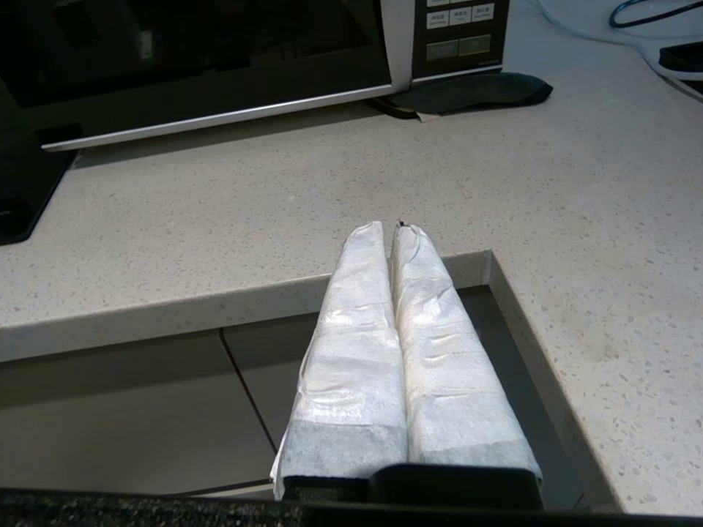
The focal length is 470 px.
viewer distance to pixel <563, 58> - 22.9 in.
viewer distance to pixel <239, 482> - 23.7 in.
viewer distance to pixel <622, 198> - 15.2 in.
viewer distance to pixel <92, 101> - 17.7 in.
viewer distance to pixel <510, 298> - 13.2 in.
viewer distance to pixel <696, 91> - 19.4 in.
